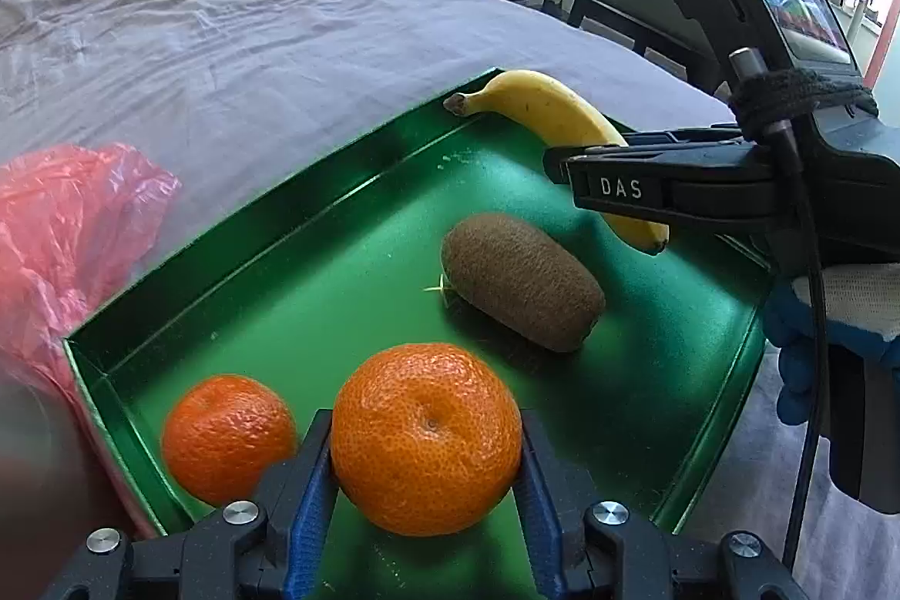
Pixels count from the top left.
Looking at the picture, what's the actual width of the kiwi @ <502, 263>? [cm] -> 4.1
Along its longest axis, how long is the kiwi @ <502, 263>? [cm] -> 7.1
